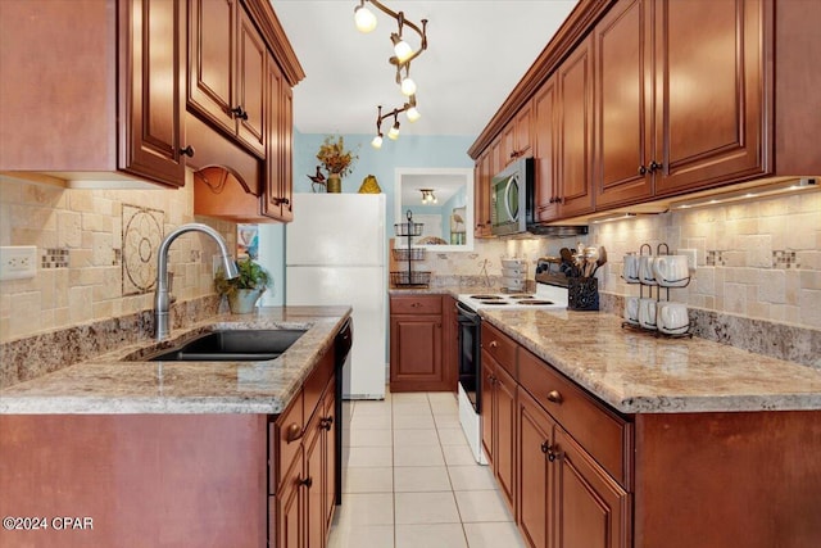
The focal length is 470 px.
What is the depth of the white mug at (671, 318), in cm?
168.7
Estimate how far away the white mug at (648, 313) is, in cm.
180.6
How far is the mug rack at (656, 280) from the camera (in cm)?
188.7
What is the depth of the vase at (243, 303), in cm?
239.8
